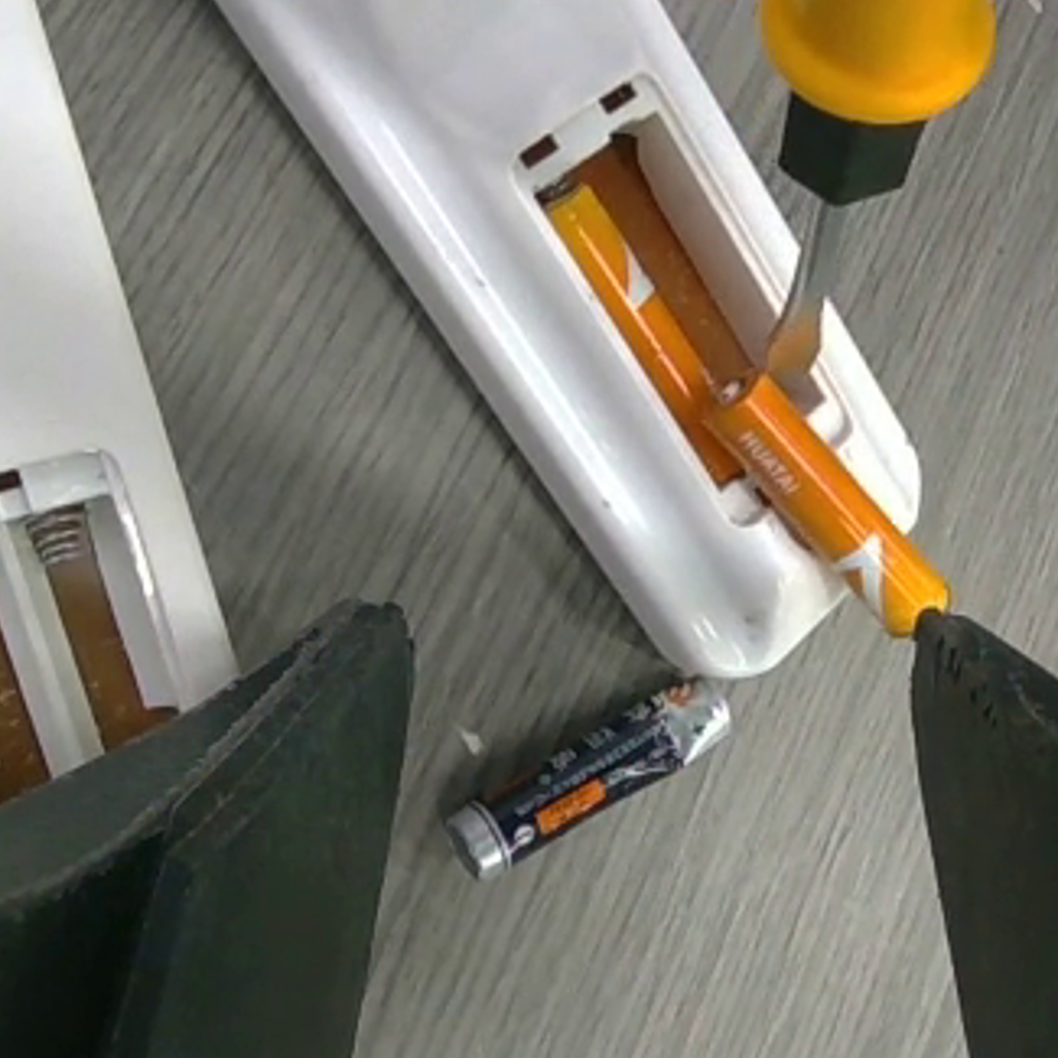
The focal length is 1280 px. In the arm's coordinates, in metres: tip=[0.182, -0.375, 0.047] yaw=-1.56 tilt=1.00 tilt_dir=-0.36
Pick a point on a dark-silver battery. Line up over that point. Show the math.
Dark-silver battery: at (642, 747)
Where the gripper would land: (543, 616)
Offset right in the picture: about 0.013 m
Offset up in the picture: about -0.018 m
Picture right, in the arm's axes = (cos(yaw), sin(yaw)) = (cos(-1.56), sin(-1.56)) = (0.011, -1.000)
Picture up, in the arm's axes = (-sin(yaw), cos(yaw)) = (1.000, 0.011)
Move = offset right * picture right + offset up * picture up = 0.013 * (0.011, -1.000) + (-0.018) * (1.000, 0.011) = (-0.018, -0.013) m
New position = tip + move = (0.182, -0.375) + (-0.018, -0.013) = (0.164, -0.388) m
Length of the move = sqrt((-0.018)^2 + (-0.013)^2) = 0.022 m
Already lined up (within 0.02 m)? 0.022 >= 0.02, so no
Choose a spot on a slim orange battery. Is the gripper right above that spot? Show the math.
Slim orange battery: at (753, 421)
Where the gripper would land: (543, 616)
Offset right in the picture: about 0.019 m
Offset up in the picture: about 0.026 m
Picture right, in the arm's axes = (cos(yaw), sin(yaw)) = (cos(-1.56), sin(-1.56)) = (0.011, -1.000)
Picture up, in the arm's axes = (-sin(yaw), cos(yaw)) = (1.000, 0.011)
Move = offset right * picture right + offset up * picture up = 0.019 * (0.011, -1.000) + 0.026 * (1.000, 0.011) = (0.026, -0.019) m
New position = tip + move = (0.182, -0.375) + (0.026, -0.019) = (0.208, -0.394) m
Length of the move = sqrt(0.026^2 + (-0.019)^2) = 0.032 m
Lined up (within 0.02 m)? 0.032 >= 0.02, so no
